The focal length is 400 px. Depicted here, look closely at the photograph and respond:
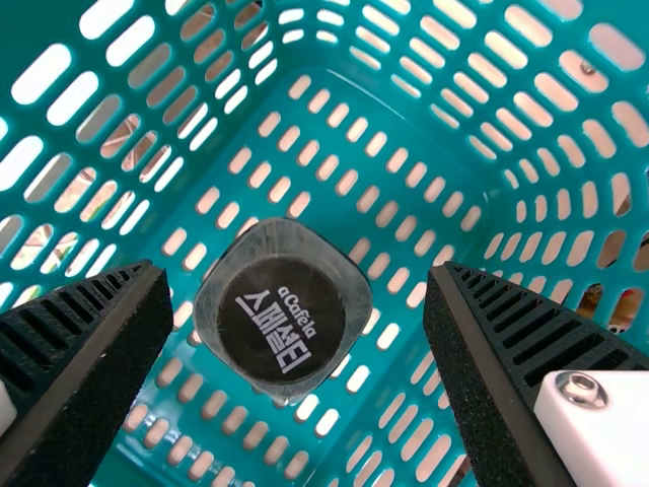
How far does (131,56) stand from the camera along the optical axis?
16.9 cm

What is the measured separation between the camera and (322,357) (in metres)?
0.118

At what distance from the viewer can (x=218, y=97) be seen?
24.3cm

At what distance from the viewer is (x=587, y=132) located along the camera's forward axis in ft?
0.681

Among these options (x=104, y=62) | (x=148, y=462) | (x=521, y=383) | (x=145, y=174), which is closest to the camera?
(x=521, y=383)

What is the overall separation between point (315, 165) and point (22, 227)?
18.1cm

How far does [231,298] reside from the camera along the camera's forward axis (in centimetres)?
11.6

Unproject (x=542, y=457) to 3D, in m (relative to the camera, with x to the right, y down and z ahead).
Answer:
(0.033, 0.034, 0.060)

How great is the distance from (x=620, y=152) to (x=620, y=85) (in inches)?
1.33

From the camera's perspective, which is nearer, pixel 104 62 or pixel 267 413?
pixel 104 62

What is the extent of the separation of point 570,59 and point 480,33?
46 millimetres

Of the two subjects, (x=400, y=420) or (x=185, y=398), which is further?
(x=185, y=398)

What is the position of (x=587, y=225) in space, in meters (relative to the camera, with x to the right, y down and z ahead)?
(0.140, -0.006, 0.209)

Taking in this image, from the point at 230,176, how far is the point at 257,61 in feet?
0.263

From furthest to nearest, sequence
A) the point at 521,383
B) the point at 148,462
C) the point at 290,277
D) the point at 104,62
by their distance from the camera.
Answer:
1. the point at 148,462
2. the point at 104,62
3. the point at 290,277
4. the point at 521,383

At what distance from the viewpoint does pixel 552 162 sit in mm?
237

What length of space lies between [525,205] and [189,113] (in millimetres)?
223

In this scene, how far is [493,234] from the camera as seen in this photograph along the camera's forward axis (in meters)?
0.287

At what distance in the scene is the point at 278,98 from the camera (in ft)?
0.966

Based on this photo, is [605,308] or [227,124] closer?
[605,308]

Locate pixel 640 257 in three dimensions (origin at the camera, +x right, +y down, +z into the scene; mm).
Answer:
(138, 9, 171)

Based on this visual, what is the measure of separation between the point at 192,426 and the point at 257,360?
0.642 ft

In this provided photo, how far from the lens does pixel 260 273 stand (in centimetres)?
11.8
